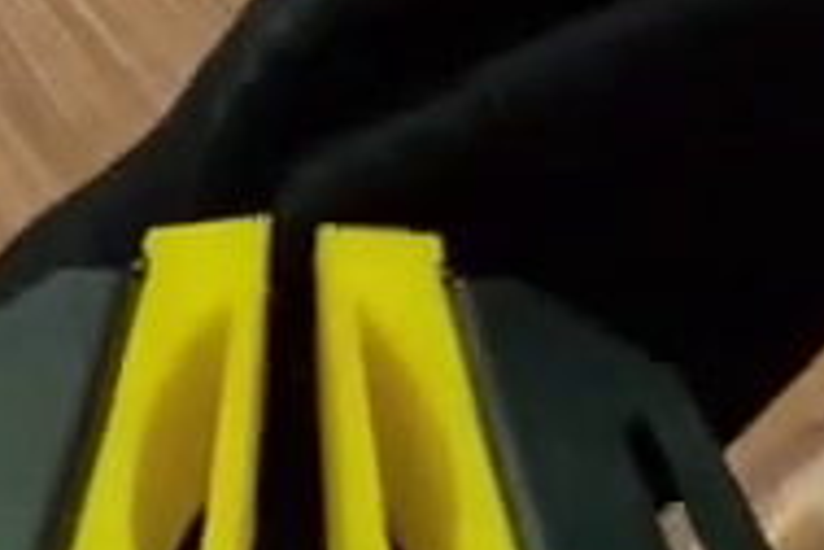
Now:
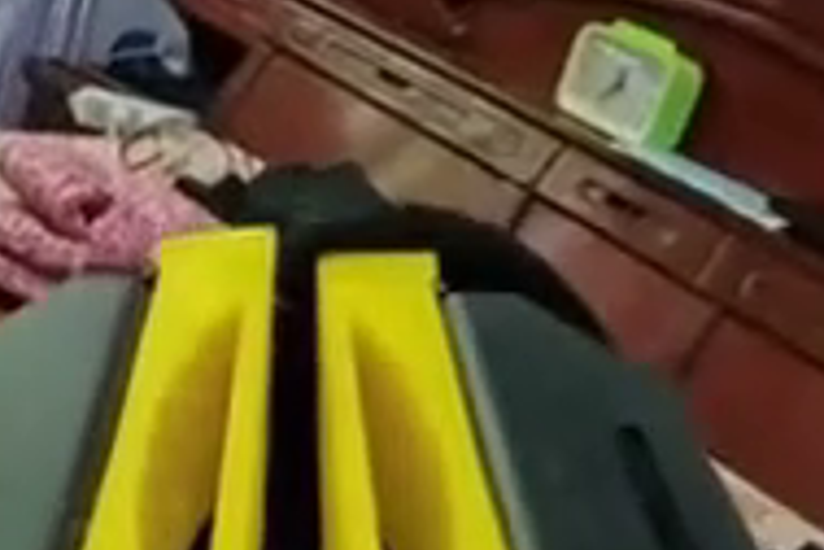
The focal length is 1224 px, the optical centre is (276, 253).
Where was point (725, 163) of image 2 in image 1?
out of view
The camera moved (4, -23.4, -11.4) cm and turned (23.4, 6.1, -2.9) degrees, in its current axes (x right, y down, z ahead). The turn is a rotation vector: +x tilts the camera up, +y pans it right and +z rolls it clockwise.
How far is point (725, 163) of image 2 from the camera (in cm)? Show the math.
Match in image 1: out of view, so can't triangulate
Estimated depth ≈ 180.8 cm
